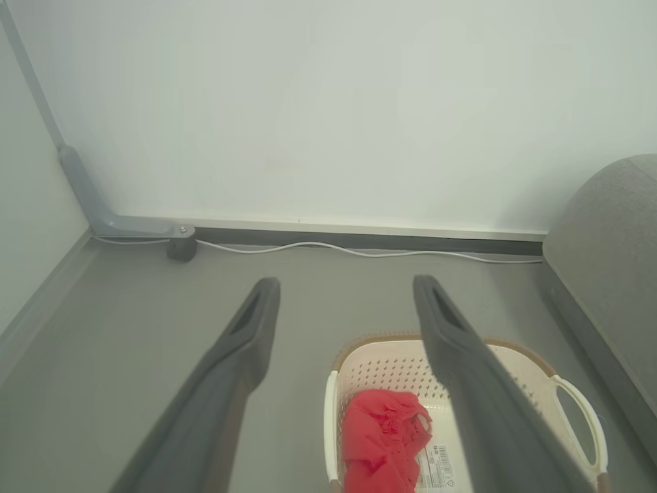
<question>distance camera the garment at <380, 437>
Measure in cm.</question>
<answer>41.2 cm or so.</answer>
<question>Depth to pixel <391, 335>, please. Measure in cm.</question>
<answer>44.2 cm from the camera.</answer>
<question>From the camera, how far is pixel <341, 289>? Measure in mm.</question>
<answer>Roughly 731 mm from the viewpoint.</answer>
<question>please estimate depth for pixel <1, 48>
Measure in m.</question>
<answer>That's 0.513 m.</answer>
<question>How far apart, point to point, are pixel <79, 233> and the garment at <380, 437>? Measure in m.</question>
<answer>Best guess: 0.705 m.</answer>
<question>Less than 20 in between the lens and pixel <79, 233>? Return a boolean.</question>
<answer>false</answer>
